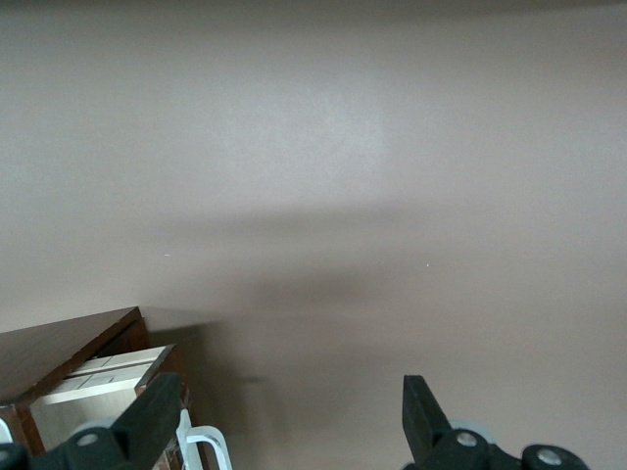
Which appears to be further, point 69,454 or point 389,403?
point 389,403

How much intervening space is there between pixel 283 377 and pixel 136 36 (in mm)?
461

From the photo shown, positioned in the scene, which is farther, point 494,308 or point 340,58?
point 494,308

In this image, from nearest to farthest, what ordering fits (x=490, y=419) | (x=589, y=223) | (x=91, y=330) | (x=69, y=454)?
(x=69, y=454) → (x=91, y=330) → (x=589, y=223) → (x=490, y=419)

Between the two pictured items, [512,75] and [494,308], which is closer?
[512,75]

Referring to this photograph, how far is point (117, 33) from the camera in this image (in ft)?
1.43

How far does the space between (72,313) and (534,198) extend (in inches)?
24.28

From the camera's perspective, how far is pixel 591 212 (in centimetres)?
48.4

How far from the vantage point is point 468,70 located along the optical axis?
450 millimetres

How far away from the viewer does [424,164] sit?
469 mm

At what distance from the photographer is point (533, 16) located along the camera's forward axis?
1.451 ft

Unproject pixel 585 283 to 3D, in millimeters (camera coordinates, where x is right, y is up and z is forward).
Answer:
(356, -57, 501)

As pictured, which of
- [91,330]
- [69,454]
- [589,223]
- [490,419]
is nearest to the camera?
[69,454]

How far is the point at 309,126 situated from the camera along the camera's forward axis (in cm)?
45.9

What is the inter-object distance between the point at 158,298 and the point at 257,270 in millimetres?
135

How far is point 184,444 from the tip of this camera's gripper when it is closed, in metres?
0.26

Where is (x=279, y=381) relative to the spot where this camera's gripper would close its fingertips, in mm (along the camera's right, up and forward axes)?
(-39, -141, 356)

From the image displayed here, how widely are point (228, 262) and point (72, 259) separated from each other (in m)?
0.20

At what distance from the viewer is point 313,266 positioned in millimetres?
490

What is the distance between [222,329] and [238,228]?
13.8cm

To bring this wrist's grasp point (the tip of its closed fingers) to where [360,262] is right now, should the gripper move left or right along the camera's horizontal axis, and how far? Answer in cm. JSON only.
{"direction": "right", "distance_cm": 6.8}

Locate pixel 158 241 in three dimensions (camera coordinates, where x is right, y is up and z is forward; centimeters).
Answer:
(-20.1, -0.1, 48.1)

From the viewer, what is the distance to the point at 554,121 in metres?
0.46

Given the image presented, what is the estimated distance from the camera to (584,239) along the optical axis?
490 millimetres

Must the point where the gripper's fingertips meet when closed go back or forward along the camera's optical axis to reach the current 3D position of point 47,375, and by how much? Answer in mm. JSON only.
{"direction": "forward", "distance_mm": 164}

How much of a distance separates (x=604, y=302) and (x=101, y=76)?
2.295 ft

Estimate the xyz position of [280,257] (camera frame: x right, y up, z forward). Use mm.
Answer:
(-46, -21, 487)
